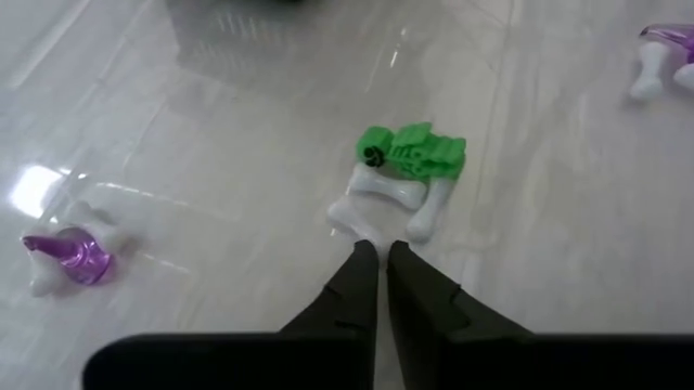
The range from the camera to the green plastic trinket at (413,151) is 10.5 centimeters.
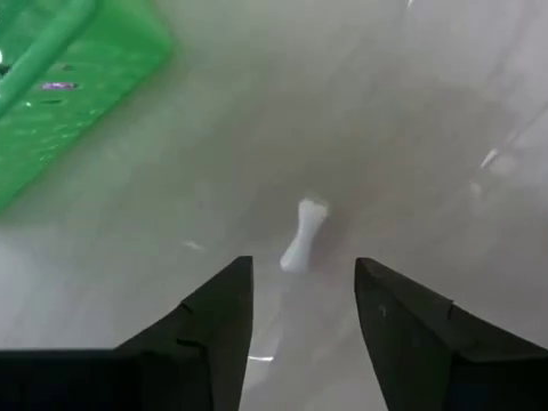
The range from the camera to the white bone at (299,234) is 12.4 centimeters.
